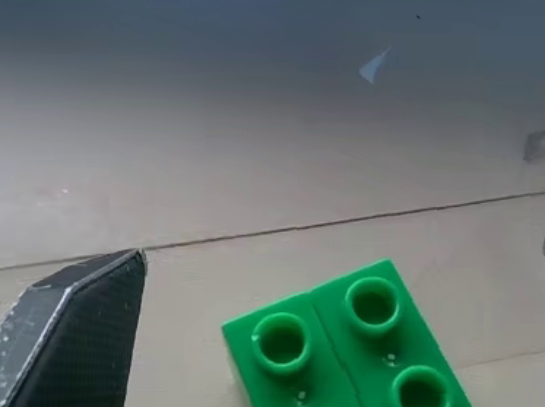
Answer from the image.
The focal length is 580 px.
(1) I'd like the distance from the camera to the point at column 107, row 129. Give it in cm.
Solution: 16.7 cm
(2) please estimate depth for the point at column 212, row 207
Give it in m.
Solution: 0.156 m
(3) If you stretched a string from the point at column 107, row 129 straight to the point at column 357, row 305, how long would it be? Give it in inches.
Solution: 3.7 in
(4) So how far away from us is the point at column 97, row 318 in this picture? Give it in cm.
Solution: 7.9 cm
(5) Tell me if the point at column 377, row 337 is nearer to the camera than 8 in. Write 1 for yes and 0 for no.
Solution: 1
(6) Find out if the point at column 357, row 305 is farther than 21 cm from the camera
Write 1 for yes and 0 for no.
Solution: 0
